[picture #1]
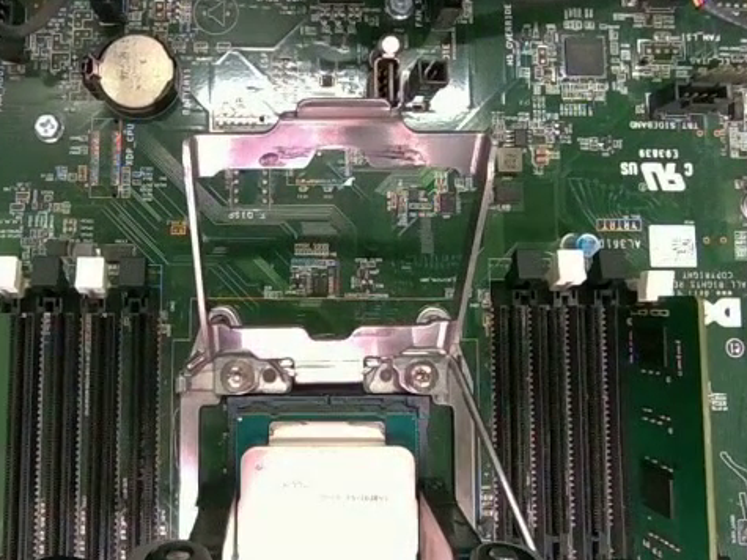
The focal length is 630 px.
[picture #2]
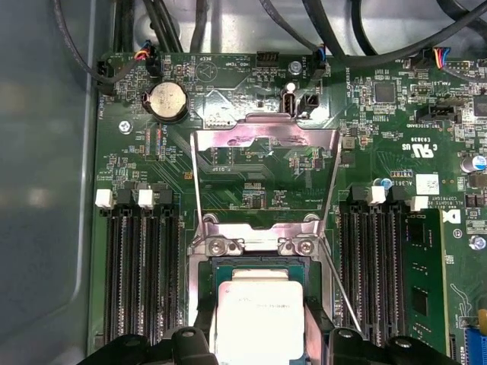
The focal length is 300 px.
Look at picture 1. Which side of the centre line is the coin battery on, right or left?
left
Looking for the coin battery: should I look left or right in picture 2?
left
